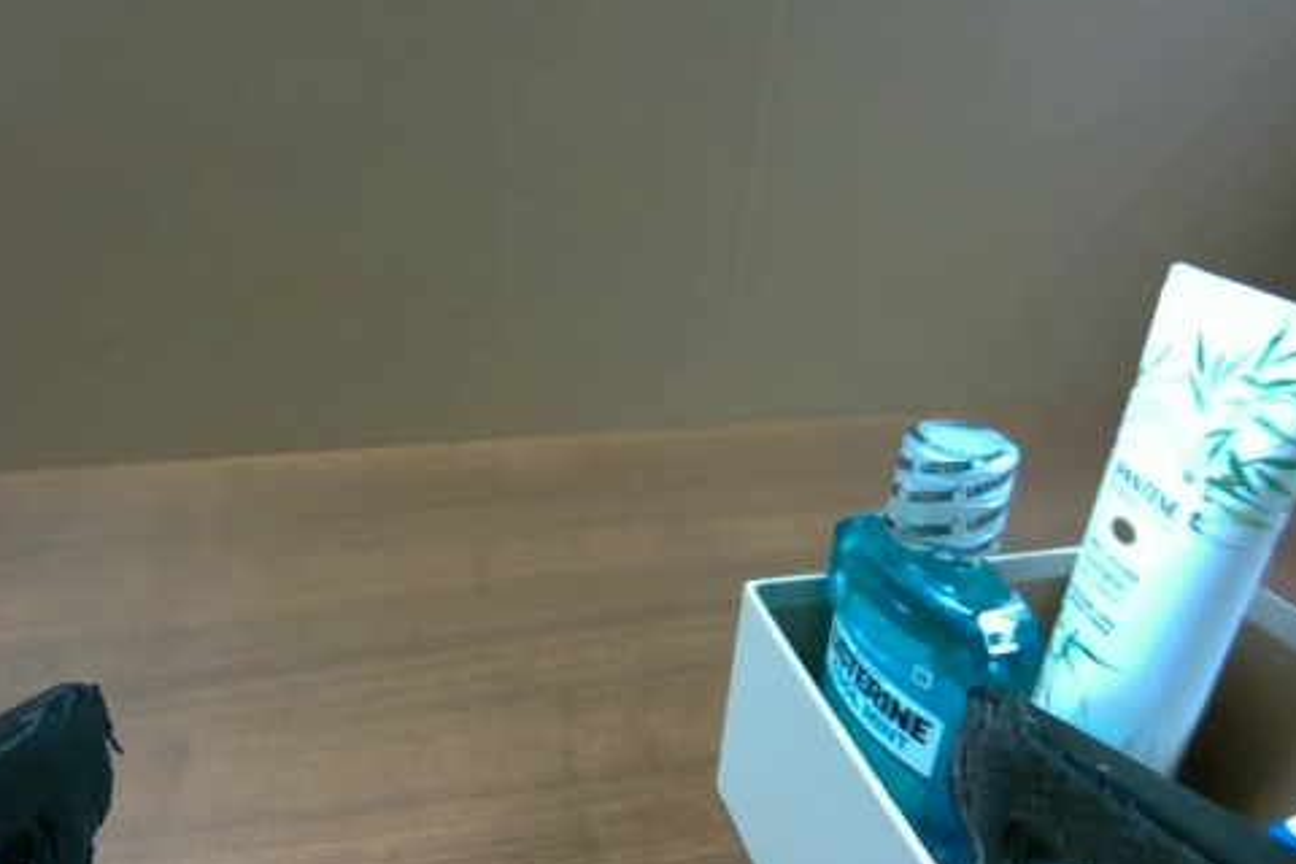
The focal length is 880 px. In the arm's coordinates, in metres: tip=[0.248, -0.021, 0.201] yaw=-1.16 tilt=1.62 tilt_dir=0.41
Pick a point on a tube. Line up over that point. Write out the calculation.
Tube: at (1183, 552)
Going straight down, the gripper lands: below the picture
Offset right in the picture: about 0.207 m
Offset up in the picture: about 0.162 m
Picture right, in the arm's axes = (cos(yaw), sin(yaw)) = (cos(-1.16), sin(-1.16)) = (0.399, -0.917)
Picture up, in the arm's axes = (-sin(yaw), cos(yaw)) = (0.917, 0.399)
Move = offset right * picture right + offset up * picture up = 0.207 * (0.399, -0.917) + 0.162 * (0.917, 0.399) = (0.231, -0.125) m
Target = tip + move = (0.248, -0.021) + (0.231, -0.125) = (0.479, -0.146) m
Length of the move = sqrt(0.231^2 + (-0.125)^2) = 0.263 m
Already lined up (within 0.02 m)? 0.263 >= 0.02, so no
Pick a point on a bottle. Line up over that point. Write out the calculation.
Bottle: at (919, 616)
Going straight down, the gripper lands: below the picture
Offset right in the picture: about 0.115 m
Offset up in the picture: about 0.139 m
Picture right, in the arm's axes = (cos(yaw), sin(yaw)) = (cos(-1.16), sin(-1.16)) = (0.399, -0.917)
Picture up, in the arm's axes = (-sin(yaw), cos(yaw)) = (0.917, 0.399)
Move = offset right * picture right + offset up * picture up = 0.115 * (0.399, -0.917) + 0.139 * (0.917, 0.399) = (0.173, -0.050) m
Target = tip + move = (0.248, -0.021) + (0.173, -0.050) = (0.421, -0.071) m
Length of the move = sqrt(0.173^2 + (-0.050)^2) = 0.180 m
Already lined up (within 0.02 m)? 0.180 >= 0.02, so no
